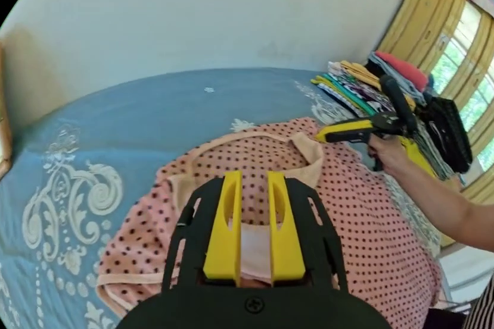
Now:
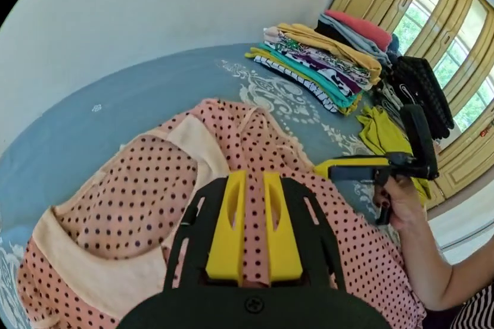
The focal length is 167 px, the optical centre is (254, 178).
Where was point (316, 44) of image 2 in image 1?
[368, 81]
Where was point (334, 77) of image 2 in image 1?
[379, 108]
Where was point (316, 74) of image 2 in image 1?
[365, 105]
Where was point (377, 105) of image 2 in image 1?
[409, 137]
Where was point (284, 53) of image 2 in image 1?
[343, 85]
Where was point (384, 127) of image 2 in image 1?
[413, 155]
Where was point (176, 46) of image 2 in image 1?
[260, 61]
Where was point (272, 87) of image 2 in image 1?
[332, 109]
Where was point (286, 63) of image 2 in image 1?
[344, 93]
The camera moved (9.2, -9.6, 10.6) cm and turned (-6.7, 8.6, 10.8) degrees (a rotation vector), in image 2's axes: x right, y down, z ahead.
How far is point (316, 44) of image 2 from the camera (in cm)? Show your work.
Same point in image 1: (368, 81)
Lens distortion: too large to triangulate
Depth: about 33.9 cm
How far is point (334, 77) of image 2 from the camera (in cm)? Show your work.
Same point in image 1: (379, 108)
Lens distortion: too large to triangulate
Depth: about 37.1 cm
